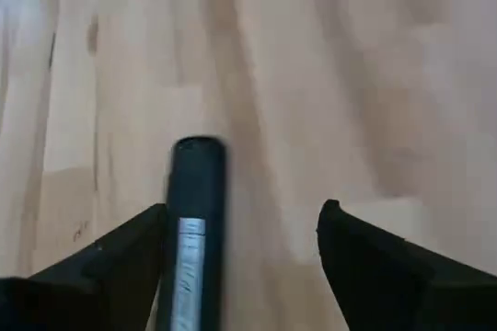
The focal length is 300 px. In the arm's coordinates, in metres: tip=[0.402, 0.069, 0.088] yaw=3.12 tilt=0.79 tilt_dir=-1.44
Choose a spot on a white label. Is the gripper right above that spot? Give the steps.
White label: pixel (192, 231)
Where the gripper would land: (250, 251)
Error right in the picture ≈ -0.032 m
Error up in the picture ≈ 0.008 m
Picture right, in the arm's axes = (cos(yaw), sin(yaw)) = (cos(3.12), sin(3.12)) = (-1.000, 0.022)
Picture up, in the arm's axes = (-sin(yaw), cos(yaw)) = (-0.022, -1.000)
Move = error right × picture right + error up × picture up = -0.032 × (-1.000, 0.022) + 0.008 × (-0.022, -1.000) = (0.032, -0.009) m
Goal = tip + move = (0.402, 0.069) + (0.032, -0.009) = (0.434, 0.060) m
Distance to move = √(0.032² + (-0.009)²) = 0.033 m
Lined up (within 0.02 m)? 0.033 ≥ 0.02, so no
